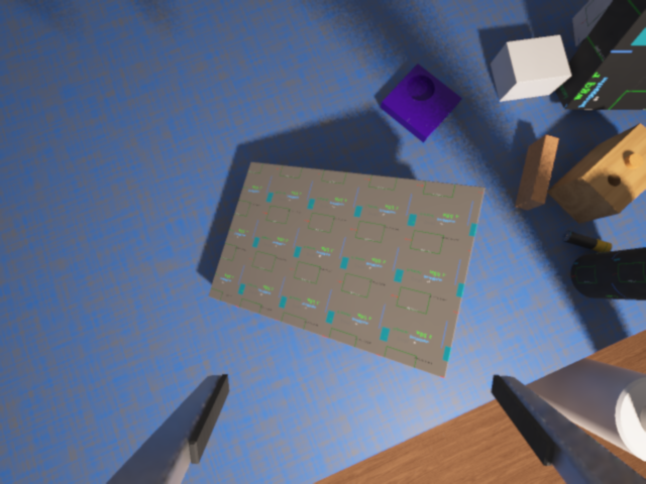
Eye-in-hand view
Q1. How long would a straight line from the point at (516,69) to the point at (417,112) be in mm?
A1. 123

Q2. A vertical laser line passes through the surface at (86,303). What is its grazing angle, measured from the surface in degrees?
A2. 90

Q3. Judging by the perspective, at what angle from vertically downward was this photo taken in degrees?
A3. 8

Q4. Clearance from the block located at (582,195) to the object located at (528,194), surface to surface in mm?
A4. 19

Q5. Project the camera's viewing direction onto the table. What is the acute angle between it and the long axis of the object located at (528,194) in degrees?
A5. 16

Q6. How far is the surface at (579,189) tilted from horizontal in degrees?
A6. 90

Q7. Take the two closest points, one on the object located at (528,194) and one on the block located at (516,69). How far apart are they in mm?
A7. 66

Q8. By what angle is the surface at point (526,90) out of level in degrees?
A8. 90

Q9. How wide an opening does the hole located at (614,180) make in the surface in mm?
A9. 15

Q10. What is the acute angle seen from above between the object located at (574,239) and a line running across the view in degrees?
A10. 17

